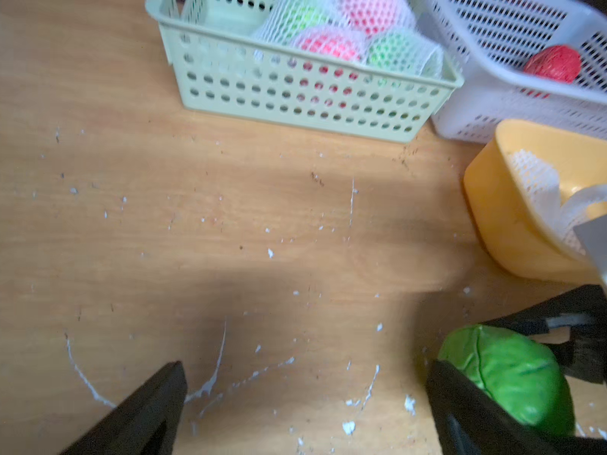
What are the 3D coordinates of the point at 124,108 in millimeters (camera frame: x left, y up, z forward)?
(176, 109, 250)

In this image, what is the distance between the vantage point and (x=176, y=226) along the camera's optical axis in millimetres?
208

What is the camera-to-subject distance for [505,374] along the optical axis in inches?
5.63

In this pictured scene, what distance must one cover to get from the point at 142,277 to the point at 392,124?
11.06 inches

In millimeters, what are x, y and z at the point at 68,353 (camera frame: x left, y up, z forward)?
(146, -73, 157)

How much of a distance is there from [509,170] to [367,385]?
21.9cm

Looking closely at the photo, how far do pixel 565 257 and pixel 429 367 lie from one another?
0.469 ft

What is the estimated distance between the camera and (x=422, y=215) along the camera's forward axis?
275mm

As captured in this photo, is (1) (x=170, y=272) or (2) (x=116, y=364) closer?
(2) (x=116, y=364)

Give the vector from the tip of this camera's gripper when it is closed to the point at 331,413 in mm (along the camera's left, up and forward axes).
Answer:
(-19, -68, 79)

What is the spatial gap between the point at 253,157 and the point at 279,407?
0.203 meters

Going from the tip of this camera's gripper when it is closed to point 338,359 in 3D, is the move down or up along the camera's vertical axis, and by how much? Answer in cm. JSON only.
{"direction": "down", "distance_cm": 4.1}

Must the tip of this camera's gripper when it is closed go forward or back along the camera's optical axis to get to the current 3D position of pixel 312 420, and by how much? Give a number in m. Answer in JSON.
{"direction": "forward", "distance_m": 0.075}

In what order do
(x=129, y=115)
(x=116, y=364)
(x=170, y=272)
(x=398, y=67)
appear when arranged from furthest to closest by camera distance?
(x=398, y=67) → (x=129, y=115) → (x=170, y=272) → (x=116, y=364)

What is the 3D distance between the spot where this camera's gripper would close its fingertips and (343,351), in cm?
11.1

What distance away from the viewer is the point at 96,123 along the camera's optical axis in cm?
23.5

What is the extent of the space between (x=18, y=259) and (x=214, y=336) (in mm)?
143

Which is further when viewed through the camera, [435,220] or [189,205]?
[435,220]

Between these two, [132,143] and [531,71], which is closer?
[132,143]

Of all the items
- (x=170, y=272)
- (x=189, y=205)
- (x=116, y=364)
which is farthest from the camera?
(x=189, y=205)

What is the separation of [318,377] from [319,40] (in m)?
0.271

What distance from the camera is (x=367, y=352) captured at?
0.198 metres

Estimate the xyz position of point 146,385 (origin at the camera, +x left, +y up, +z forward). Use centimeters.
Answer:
(5.0, -4.7, 8.1)

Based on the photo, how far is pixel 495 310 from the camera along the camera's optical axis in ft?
0.791

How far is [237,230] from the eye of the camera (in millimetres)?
219

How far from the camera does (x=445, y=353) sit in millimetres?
170

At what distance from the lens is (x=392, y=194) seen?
0.278 metres
